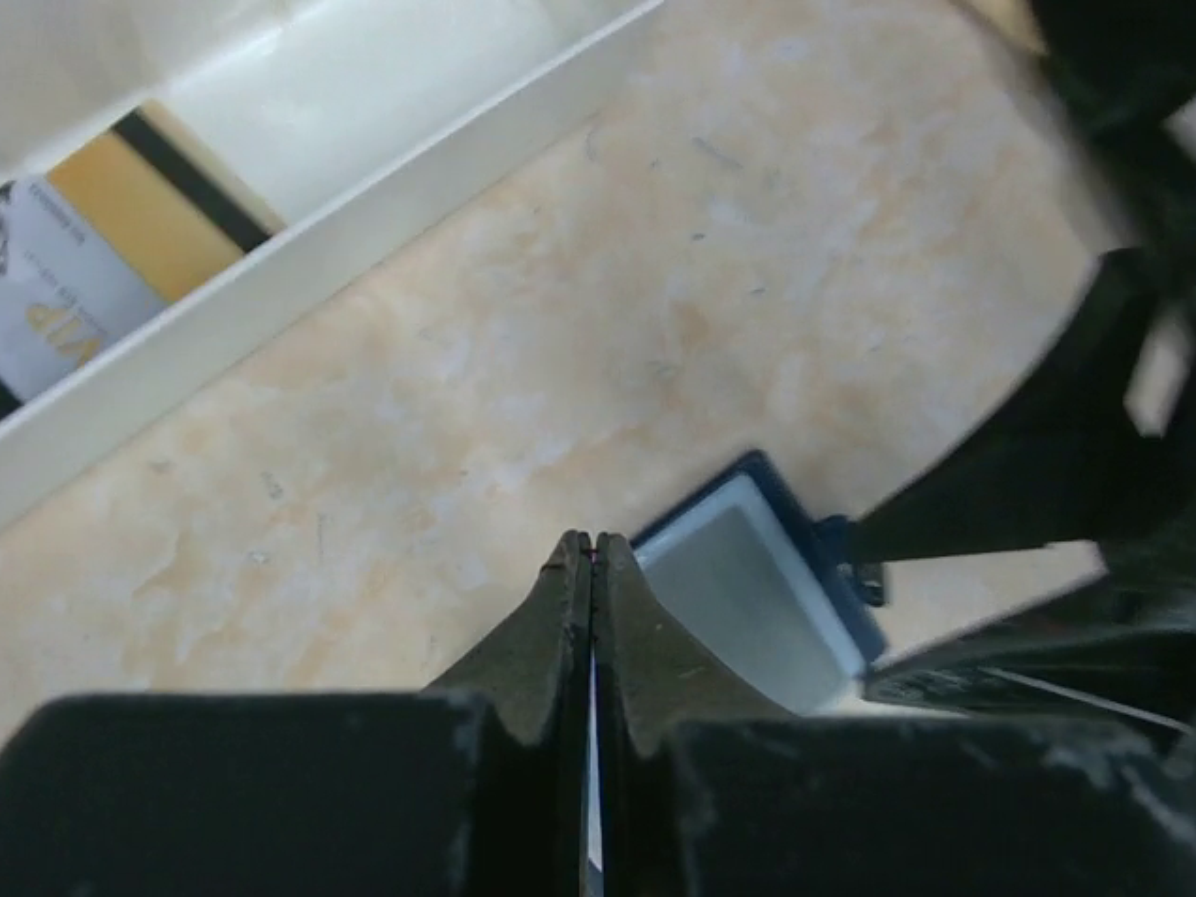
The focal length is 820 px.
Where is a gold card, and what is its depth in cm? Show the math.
Position in the image: (149, 207)
Endpoints: (116, 248), (212, 155)
Apparent span = √((212 − 116)² + (248 − 155)²) = 134 px
Physical span ≈ 4.7 cm
Depth = focal length × physical span ÷ apparent span = 820 × 4.7 ÷ 134 = 28.8 cm
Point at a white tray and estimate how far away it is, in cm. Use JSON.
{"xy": [348, 236], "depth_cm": 25.2}
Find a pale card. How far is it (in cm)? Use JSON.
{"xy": [29, 286], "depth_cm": 26.7}
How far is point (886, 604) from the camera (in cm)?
34.7
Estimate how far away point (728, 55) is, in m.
0.357
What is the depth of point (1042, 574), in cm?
36.9
